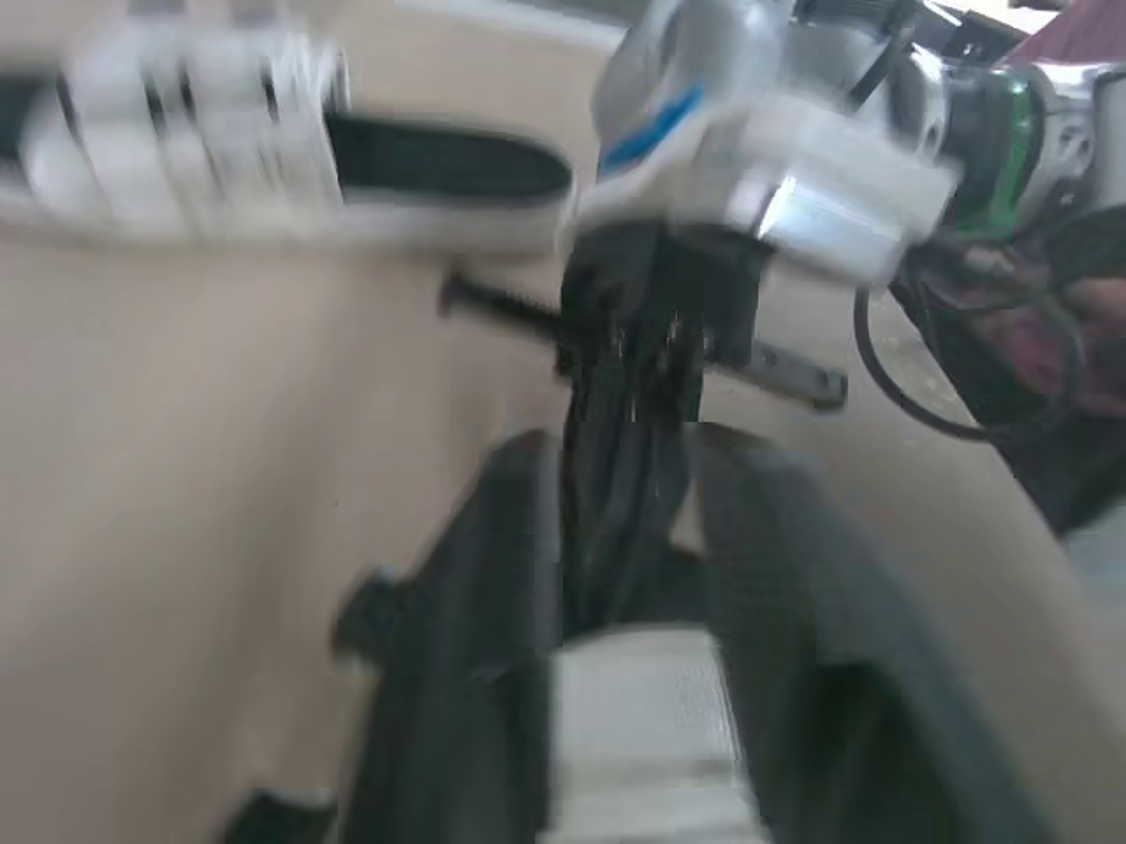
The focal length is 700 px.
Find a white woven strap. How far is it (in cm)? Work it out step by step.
Pixel: (178, 123)
Edges: (39, 118), (324, 132)
Size in pixels = sqrt((324 - 39)**2 + (132 - 118)**2) = 285 px
Physical size ~ 10.1 cm
Depth = focal length * physical size / size in pixels = 700 * 10.1 / 285 = 24.8 cm
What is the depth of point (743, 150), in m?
0.13
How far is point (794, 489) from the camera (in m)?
0.08
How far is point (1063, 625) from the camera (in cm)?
24.5
